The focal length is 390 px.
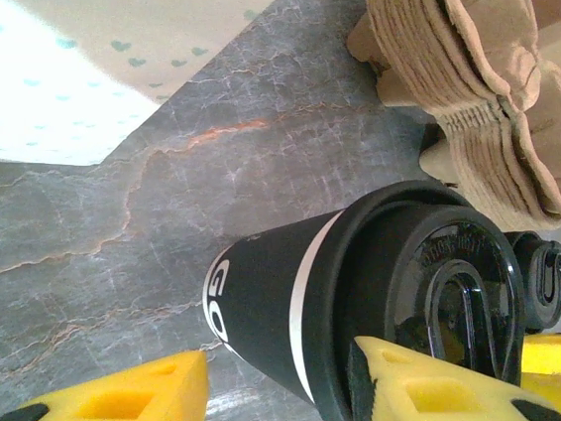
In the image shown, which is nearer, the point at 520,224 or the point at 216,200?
the point at 216,200

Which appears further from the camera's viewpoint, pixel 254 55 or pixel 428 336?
pixel 254 55

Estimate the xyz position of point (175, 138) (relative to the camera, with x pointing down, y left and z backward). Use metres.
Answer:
(-0.037, 0.054, -0.202)

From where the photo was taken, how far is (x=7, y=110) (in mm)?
89

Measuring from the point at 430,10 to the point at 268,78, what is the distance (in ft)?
0.32

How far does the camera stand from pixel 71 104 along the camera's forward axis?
0.304 ft

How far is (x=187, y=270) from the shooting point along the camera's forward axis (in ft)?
0.65

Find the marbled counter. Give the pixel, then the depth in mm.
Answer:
[110, 224], 179 mm

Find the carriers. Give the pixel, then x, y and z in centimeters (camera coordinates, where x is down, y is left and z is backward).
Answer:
(486, 105), at (-6.6, -13.0, -24.8)

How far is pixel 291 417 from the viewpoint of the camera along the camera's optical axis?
0.22 metres

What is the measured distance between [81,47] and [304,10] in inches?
8.97

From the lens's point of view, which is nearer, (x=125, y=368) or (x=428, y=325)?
(x=428, y=325)

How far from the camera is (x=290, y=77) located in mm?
251

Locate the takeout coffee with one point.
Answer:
(278, 304)

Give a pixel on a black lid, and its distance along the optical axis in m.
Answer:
(446, 288), 0.124 m

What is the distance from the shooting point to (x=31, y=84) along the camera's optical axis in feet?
0.26

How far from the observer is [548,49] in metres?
0.44

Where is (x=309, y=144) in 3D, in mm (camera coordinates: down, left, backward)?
(-43, -19, -253)

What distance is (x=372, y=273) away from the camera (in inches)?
4.01

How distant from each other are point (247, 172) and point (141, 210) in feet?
0.21

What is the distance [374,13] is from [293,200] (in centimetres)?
12.2
